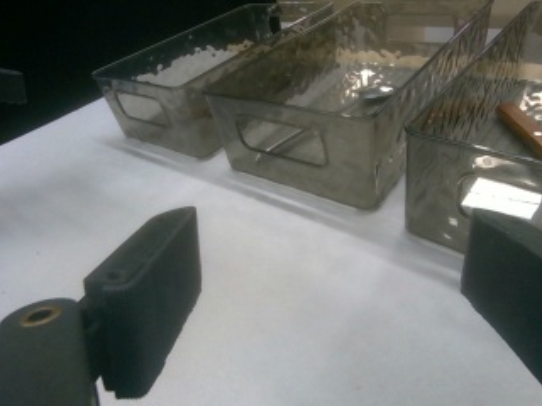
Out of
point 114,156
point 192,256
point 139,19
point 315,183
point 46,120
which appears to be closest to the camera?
point 192,256

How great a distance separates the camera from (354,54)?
1.530ft

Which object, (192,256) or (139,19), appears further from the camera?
(139,19)

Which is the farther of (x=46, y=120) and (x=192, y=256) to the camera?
(x=46, y=120)

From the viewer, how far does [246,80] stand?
33.7 centimetres

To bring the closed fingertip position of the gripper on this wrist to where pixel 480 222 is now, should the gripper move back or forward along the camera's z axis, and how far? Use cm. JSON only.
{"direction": "back", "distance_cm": 2.4}

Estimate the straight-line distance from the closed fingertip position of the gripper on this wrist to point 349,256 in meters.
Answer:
0.13

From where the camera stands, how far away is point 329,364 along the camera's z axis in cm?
18.7

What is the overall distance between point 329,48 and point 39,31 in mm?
438

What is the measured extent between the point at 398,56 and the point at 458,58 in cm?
14.5

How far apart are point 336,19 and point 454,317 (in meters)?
0.37

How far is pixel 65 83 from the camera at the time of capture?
60.6 centimetres

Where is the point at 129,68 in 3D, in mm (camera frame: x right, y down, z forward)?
(-162, -155, 435)

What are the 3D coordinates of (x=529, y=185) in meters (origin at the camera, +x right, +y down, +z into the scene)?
(0.119, -0.008, 0.161)

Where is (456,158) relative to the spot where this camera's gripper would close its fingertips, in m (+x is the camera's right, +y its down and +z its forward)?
(0.077, -0.031, 0.067)

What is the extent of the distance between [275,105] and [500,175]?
0.15 metres

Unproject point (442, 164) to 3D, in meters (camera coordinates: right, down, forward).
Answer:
(0.090, -0.020, 0.187)

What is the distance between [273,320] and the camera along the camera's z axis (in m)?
0.21

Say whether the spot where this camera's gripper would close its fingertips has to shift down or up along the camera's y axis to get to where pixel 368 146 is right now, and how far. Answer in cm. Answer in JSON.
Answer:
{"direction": "up", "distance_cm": 4.5}

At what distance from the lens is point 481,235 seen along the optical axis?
8.7 centimetres

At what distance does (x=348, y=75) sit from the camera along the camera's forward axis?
457 millimetres

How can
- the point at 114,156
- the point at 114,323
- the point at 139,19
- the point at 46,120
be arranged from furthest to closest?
the point at 139,19 → the point at 46,120 → the point at 114,156 → the point at 114,323

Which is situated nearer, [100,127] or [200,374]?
[200,374]

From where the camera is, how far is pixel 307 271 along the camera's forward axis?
23.7cm

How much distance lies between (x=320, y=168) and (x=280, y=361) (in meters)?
0.13

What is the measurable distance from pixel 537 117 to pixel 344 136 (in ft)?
0.68

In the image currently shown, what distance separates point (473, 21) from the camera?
307 millimetres
